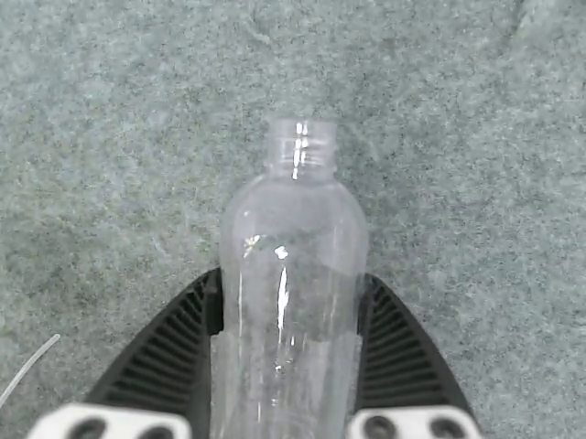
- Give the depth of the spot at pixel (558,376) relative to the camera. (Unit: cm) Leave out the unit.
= 21.1
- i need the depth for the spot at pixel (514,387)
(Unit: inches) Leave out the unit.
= 8.3
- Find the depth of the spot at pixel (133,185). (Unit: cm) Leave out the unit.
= 23.1
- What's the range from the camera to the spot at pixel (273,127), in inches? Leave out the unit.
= 9.4
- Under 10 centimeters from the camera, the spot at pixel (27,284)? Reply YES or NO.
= NO.
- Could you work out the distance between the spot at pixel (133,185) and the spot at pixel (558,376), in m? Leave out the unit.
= 0.247
